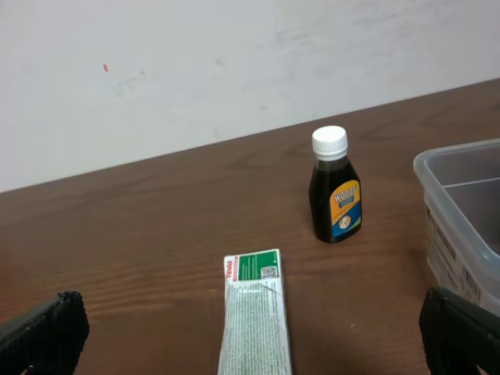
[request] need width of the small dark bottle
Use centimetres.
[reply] 4.4cm
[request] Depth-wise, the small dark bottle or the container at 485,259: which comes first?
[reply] the container
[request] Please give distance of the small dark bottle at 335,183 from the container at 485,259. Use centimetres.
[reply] 15.0cm
